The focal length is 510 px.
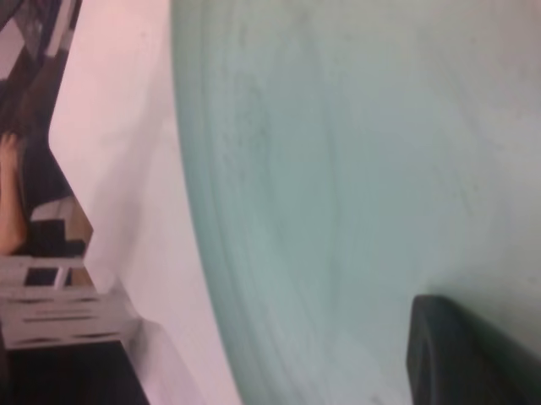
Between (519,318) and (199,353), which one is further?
(199,353)

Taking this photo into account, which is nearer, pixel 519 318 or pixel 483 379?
pixel 483 379

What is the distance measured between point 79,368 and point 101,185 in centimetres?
71.4

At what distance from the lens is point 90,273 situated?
1.46m

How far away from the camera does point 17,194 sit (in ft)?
5.88

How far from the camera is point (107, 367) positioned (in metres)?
1.16

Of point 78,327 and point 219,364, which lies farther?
point 78,327

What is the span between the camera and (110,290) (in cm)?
136.0

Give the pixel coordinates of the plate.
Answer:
(355,169)

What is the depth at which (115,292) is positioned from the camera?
133.9cm

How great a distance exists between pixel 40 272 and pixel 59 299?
0.35 metres

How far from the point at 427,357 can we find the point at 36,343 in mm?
1166

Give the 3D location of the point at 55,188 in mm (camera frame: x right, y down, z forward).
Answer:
(-773, -67, 1903)

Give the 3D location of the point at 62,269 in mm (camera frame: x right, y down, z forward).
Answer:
(-608, 189, 1553)

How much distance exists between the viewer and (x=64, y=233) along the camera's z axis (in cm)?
221.8

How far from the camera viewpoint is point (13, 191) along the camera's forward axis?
5.807 ft

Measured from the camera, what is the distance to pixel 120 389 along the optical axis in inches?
44.78

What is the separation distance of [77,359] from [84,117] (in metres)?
0.73
